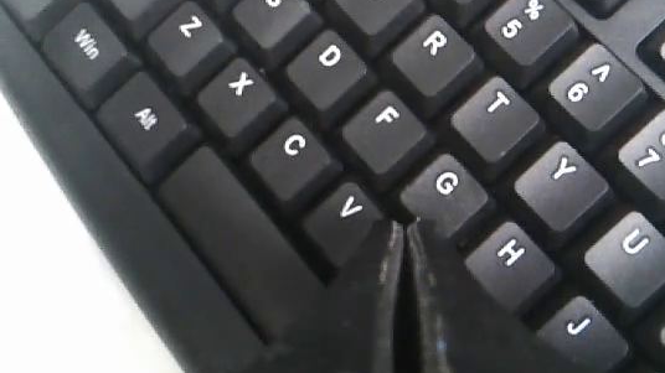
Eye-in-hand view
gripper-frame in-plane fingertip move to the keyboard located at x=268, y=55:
3.0 centimetres to the left, 4.0 centimetres up
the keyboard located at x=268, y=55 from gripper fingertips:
6.1 centimetres
